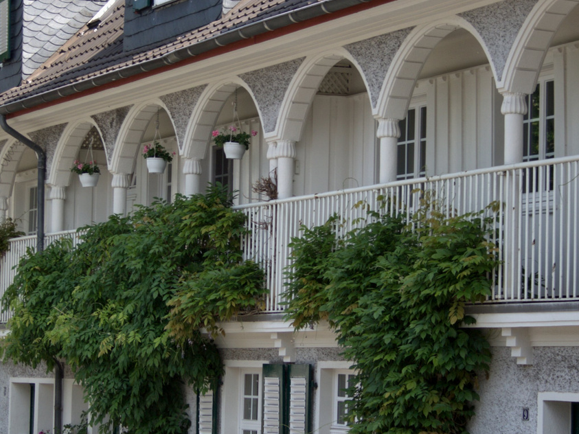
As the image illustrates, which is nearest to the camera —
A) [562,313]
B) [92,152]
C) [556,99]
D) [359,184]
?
[562,313]

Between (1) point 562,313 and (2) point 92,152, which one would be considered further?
(2) point 92,152

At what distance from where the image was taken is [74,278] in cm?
1727

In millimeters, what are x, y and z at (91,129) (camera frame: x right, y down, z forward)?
(-2715, -1197, 19901)

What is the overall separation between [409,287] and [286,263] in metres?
2.70

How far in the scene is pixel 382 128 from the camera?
13512 mm

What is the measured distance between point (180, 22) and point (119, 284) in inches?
142

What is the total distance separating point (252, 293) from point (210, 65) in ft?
8.93

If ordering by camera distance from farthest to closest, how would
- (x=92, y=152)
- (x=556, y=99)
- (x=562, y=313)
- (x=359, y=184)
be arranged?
1. (x=92, y=152)
2. (x=359, y=184)
3. (x=556, y=99)
4. (x=562, y=313)

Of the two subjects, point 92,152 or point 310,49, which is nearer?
point 310,49

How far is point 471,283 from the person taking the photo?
1157 centimetres

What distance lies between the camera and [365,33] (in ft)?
44.9

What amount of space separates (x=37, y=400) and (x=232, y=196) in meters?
5.26

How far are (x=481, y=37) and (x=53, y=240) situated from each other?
8.10 meters

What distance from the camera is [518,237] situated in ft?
37.7

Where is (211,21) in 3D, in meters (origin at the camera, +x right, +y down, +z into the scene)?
(-0.91, -2.30, 17.11)

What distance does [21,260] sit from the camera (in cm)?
1840

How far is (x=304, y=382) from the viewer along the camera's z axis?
1456 cm

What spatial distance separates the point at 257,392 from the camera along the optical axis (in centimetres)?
1579

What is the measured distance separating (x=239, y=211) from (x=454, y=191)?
11.4 feet

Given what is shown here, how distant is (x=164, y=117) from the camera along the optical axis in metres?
19.7

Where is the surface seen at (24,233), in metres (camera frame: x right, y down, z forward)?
(-3.81, 0.23, 20.93)
